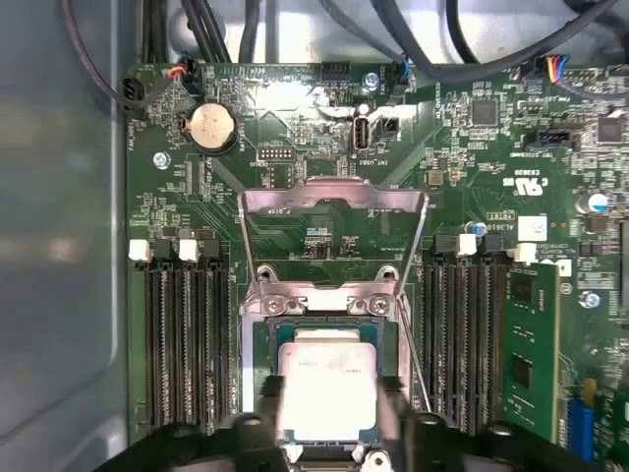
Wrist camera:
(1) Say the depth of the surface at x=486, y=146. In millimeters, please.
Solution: It's 177 mm away.
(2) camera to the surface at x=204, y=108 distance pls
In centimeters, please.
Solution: Around 17.0 cm.
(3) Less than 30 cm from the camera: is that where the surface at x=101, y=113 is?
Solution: Yes
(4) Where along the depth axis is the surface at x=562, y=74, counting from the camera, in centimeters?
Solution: Around 17.6 cm.
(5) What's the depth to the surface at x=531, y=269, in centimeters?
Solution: Its depth is about 15.4 cm.
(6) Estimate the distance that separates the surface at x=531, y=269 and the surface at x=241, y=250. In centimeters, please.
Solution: Best guess: 12.1 cm.
